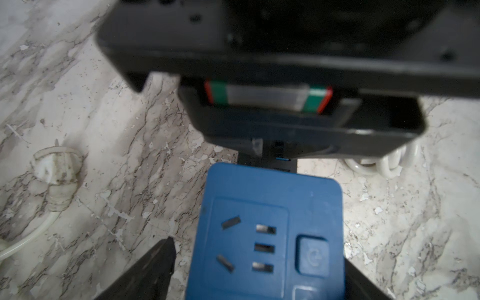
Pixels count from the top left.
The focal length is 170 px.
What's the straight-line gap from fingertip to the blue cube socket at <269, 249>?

35 mm

